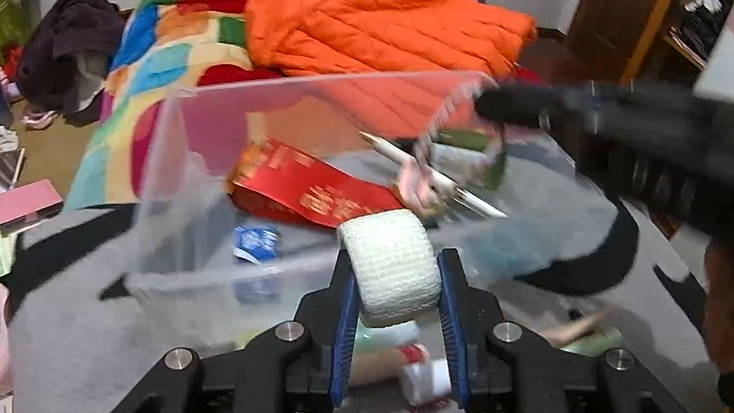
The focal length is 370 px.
(1) Okay, so there's the small blue box at pixel (x=257, y=243). Is the orange padded jacket at pixel (x=386, y=25) farther from the camera than that, or closer?
Solution: Farther
(2) in this photo, which way does the small blue box at pixel (x=257, y=243) have to slide to end up at the orange padded jacket at pixel (x=386, y=25): right or left?
Solution: Right
(3) If someone slid the small blue box at pixel (x=257, y=243) over to the orange padded jacket at pixel (x=386, y=25), would it travel up or down in the frame?
Solution: Up
(4) If someone dragged the white bandage roll at pixel (x=394, y=266) to the small blue box at pixel (x=257, y=243), would that drag bring the object closer to the camera or farther from it?
Solution: Farther
(5) On the image's horizontal axis, does the white bandage roll at pixel (x=394, y=266) fall left or right of the small blue box at pixel (x=257, y=243)?
Solution: Right
(6) Which way must the small blue box at pixel (x=257, y=243) move to reach the white pen at pixel (x=436, y=178), left or right?
Solution: Right
(7) Direction check: does moving the white pen at pixel (x=436, y=178) to the red packet at pixel (x=304, y=188) mean going left or right in the image?
Solution: Left
(8) Is the width of the white bandage roll at pixel (x=394, y=266) greater than 1 cm? True or false?
Solution: True
